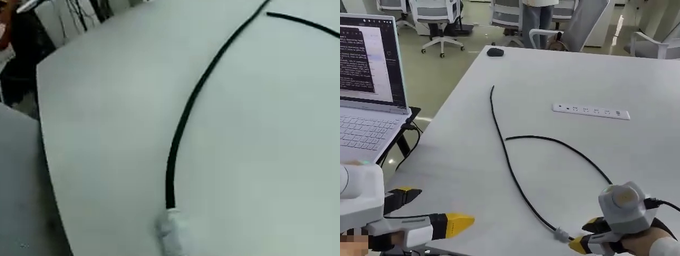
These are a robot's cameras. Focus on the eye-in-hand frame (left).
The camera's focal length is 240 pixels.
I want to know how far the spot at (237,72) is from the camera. 242 mm
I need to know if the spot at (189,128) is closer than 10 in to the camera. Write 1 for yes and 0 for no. 1
